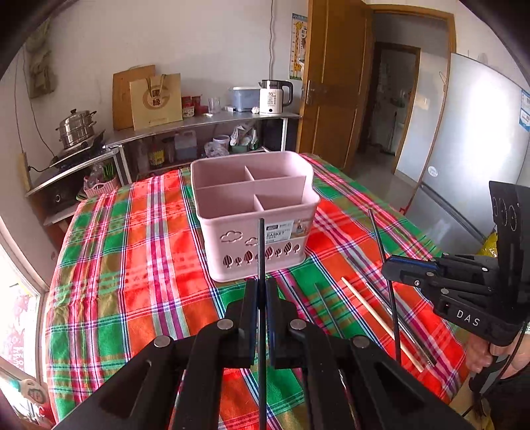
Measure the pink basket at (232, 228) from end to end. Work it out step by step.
Actual size ~ 17.3 cm
Endpoints: (247, 153), (271, 272)
Apparent size = sqrt((271 - 247)**2 + (272 - 153)**2) = 121 px
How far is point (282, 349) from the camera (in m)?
0.069
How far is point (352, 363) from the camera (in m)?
0.058
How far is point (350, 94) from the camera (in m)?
1.266
